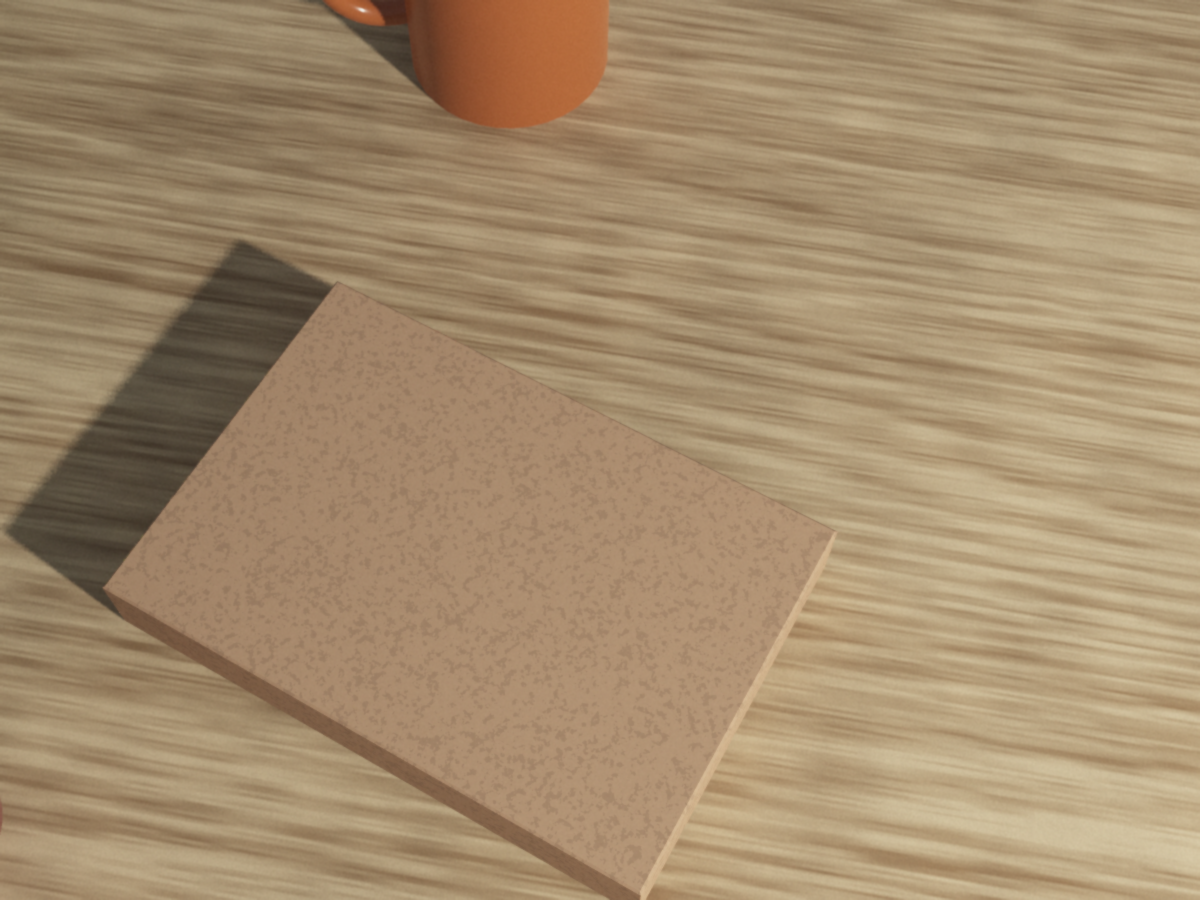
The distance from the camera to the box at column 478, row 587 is 498mm.
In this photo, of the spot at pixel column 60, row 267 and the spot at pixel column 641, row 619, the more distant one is the spot at pixel column 60, row 267.
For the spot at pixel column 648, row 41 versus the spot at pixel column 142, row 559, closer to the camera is the spot at pixel column 142, row 559.
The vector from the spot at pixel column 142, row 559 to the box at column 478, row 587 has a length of 107mm.
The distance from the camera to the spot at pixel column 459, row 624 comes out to 493mm.
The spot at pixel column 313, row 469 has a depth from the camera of 516mm.
